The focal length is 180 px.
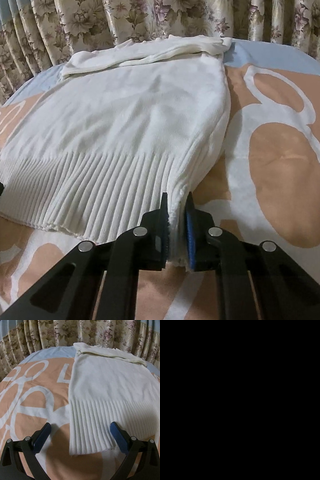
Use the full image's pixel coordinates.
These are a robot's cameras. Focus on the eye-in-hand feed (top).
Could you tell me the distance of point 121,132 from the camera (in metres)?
0.178

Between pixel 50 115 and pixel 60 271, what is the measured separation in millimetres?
273

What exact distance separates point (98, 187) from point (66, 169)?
49 millimetres

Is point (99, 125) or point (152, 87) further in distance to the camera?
point (152, 87)

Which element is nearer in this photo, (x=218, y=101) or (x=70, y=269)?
(x=70, y=269)

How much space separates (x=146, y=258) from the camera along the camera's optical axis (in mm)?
65

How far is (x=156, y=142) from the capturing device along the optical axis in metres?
0.160

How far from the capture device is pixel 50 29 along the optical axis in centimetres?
55.9

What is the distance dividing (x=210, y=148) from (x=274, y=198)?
2.62 inches

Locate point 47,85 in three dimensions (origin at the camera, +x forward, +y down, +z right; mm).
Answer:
(393, -204, -324)

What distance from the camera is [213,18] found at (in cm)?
46.6

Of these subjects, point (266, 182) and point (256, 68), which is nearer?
point (266, 182)

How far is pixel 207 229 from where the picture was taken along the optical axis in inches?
3.03

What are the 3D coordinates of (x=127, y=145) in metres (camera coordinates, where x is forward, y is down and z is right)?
(0.165, -0.014, -0.031)

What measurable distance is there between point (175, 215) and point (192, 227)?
24 millimetres

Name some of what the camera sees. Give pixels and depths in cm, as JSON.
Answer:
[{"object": "light blue sheet", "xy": [268, 50], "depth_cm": 30.3}]

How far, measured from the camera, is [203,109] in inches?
7.07

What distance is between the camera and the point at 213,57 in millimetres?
263
